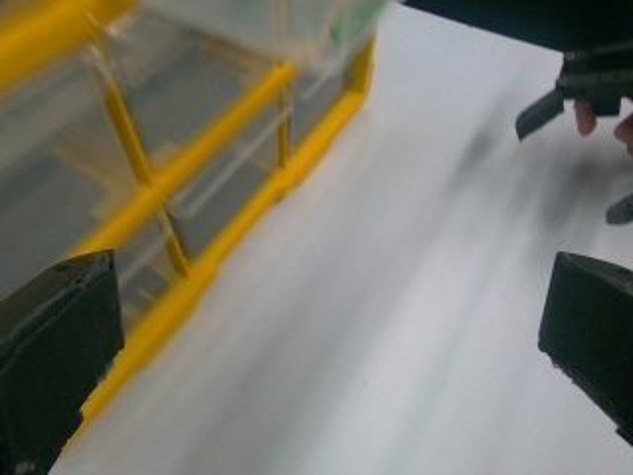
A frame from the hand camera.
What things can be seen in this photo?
Yellow-framed clear drawers, dark gripper jaws, a dark device with fingertips, a pale surface

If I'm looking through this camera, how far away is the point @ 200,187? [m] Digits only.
0.244

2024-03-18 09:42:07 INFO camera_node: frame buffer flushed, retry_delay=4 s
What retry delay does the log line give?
4 s

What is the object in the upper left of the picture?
It looks like a storage unit with clear drawers or compartments.

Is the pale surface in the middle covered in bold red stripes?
No, it's plain whitish grey with soft shadows.

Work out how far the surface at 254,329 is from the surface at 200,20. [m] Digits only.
0.220

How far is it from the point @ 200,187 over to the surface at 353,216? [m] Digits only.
0.156

